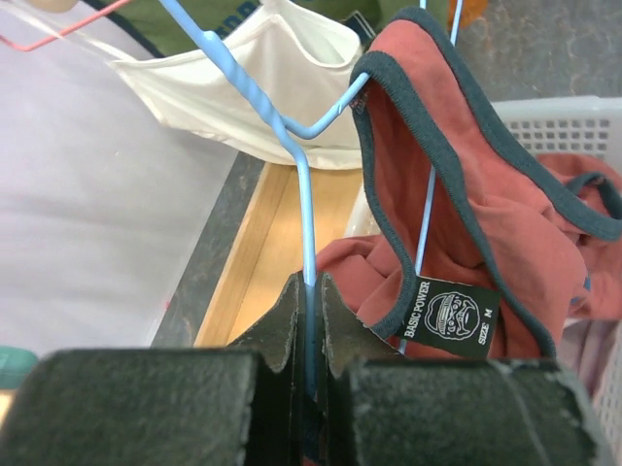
How far does the hand need to go straight ahead to be even with the white slatted plastic basket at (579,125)? Use a full sentence.

Depth-wise, along the approach, the white slatted plastic basket lies in front of the fingers by 21.2 cm.

The cloth at (526,228): left or right of the hand? Use a full sentence.

Relative to my fingers, the cloth at (526,228) is on my right.

Work out how far left or right the white slatted plastic basket is from the claw. Use a full sentence.

The lateral move that lines the hand up with the white slatted plastic basket is 24.0 cm to the right.

how far ahead of the gripper tips is the cloth at (526,228) along its axis
Use a full sentence.

In the pointing direction, the distance still to close between the jaws and the cloth at (526,228) is 6.0 cm.

